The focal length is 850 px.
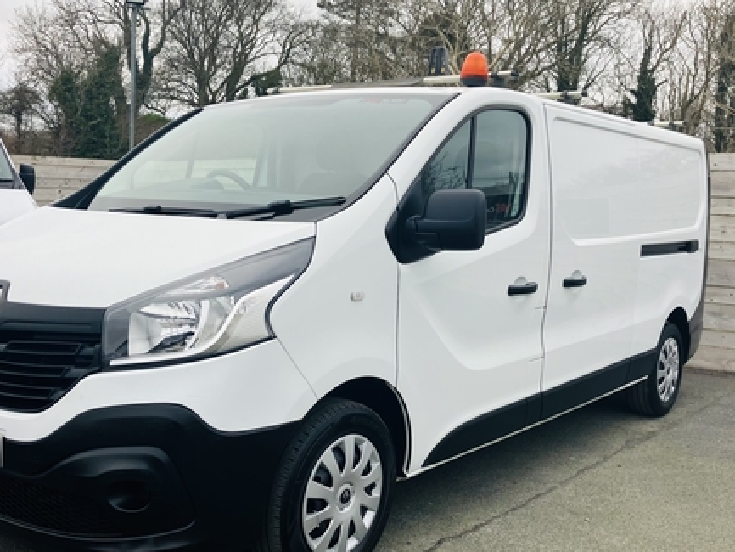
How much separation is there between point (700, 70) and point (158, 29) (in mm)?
20674

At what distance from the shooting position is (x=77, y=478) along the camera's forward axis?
251 cm

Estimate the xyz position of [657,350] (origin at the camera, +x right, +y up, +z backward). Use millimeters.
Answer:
(1911, -494, -5671)

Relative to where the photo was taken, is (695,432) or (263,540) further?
(695,432)

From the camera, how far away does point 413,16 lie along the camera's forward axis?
91.2 feet

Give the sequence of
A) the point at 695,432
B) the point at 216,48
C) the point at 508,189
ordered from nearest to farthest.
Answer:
the point at 508,189
the point at 695,432
the point at 216,48

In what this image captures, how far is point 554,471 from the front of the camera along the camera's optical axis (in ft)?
15.3

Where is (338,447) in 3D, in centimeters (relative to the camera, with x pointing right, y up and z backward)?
(-10, -61, -303)

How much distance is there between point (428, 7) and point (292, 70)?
8116mm

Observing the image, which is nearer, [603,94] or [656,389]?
[656,389]

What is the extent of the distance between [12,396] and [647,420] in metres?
4.50

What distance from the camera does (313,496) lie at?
2.94m

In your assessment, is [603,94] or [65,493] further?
[603,94]

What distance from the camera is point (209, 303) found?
267 centimetres

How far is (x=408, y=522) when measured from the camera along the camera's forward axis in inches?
148

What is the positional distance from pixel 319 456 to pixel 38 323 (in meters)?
1.02

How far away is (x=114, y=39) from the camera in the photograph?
33.5 metres

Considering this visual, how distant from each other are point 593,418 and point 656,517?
72.6 inches

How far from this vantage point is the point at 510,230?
154 inches

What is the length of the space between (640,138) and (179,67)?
100ft

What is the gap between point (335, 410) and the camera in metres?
2.96

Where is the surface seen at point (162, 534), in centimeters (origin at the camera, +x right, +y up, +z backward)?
(-64, -80, -262)

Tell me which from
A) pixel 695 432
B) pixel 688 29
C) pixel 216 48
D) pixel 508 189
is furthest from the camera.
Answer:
pixel 216 48
